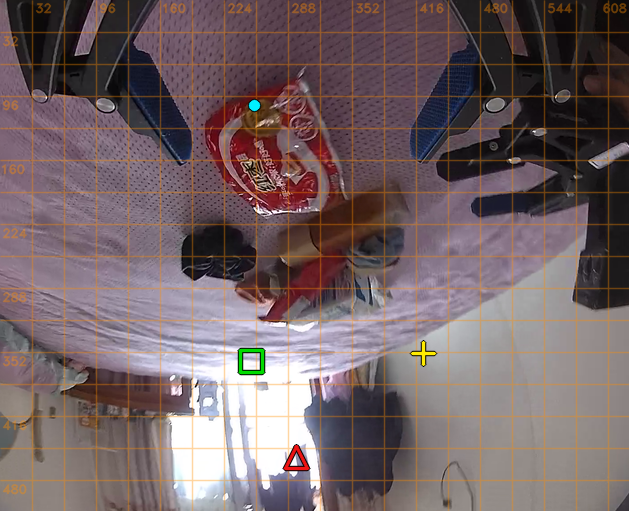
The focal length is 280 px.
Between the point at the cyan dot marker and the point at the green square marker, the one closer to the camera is the point at the cyan dot marker.
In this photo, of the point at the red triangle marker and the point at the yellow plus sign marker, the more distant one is the point at the red triangle marker.
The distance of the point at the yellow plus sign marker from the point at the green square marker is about 148.4 centimetres.
